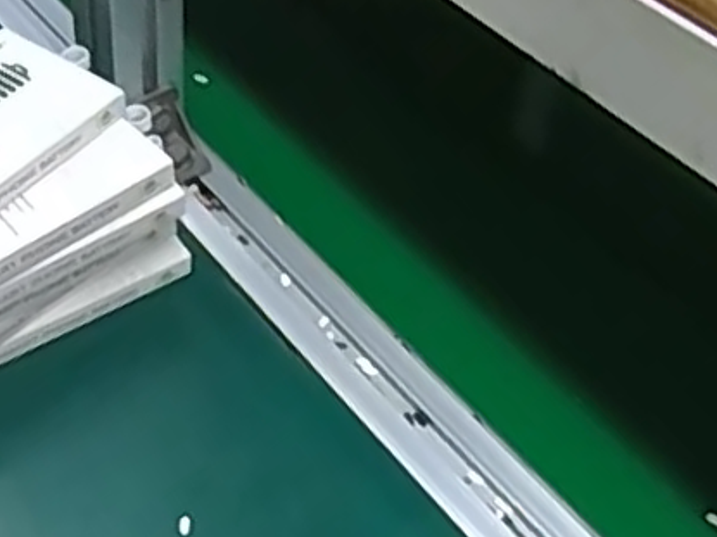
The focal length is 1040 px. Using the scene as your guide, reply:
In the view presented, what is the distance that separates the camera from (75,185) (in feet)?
1.37

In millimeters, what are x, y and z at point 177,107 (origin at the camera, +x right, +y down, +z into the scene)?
(-92, -81, 514)

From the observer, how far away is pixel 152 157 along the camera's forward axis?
1.442ft

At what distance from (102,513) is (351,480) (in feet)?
0.32

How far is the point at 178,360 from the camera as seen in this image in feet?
1.48

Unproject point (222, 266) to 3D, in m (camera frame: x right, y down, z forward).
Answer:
(-0.064, -0.001, 0.475)

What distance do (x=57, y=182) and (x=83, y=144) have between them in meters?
0.02

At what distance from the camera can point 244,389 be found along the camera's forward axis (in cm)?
44.3

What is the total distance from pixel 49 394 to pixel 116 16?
0.17 m

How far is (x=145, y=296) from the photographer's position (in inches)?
18.22

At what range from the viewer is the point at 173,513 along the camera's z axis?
0.40 m

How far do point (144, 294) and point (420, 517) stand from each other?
151 millimetres

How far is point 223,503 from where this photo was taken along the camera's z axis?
409mm

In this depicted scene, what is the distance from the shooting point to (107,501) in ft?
1.32

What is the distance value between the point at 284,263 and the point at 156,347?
8.1 cm

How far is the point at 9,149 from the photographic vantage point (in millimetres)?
402

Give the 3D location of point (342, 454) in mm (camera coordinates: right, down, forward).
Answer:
(-8, 75, 430)

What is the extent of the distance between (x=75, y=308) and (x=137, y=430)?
0.06 m
